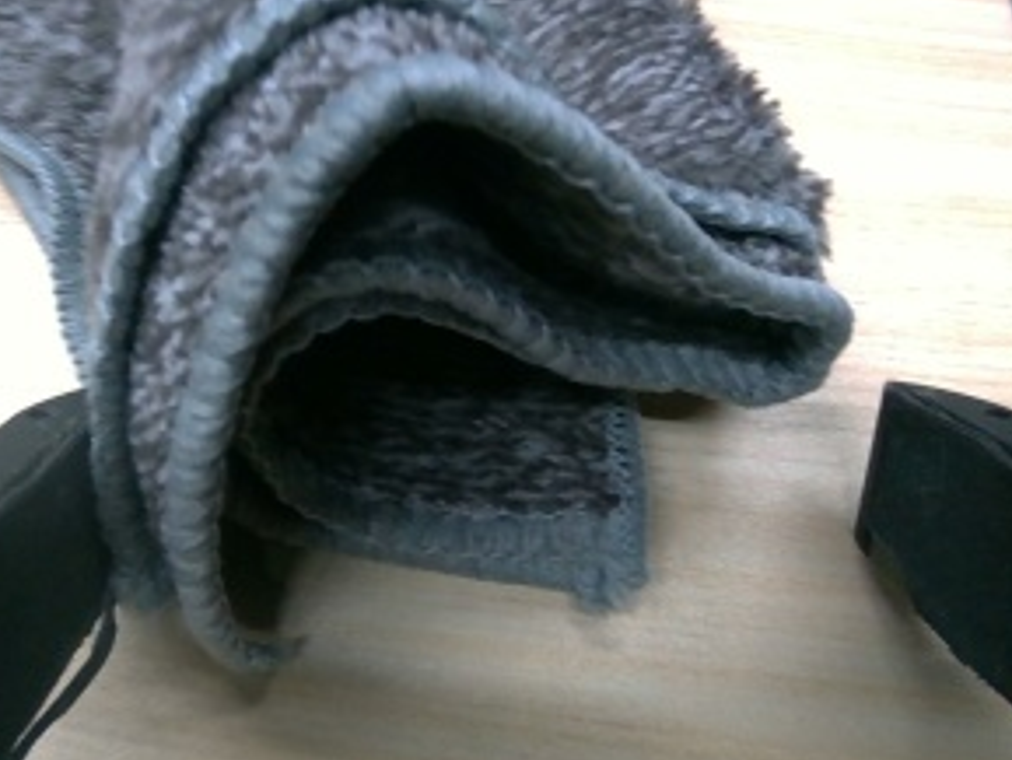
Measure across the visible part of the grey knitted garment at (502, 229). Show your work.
Physical size ≈ 9.4 cm
Edges: (62, 309), (806, 175)
Size in pixels = √((806 − 62)² + (309 − 175)²) = 756 px
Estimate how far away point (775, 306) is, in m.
0.071
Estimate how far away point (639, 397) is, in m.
0.106
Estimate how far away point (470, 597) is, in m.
0.095
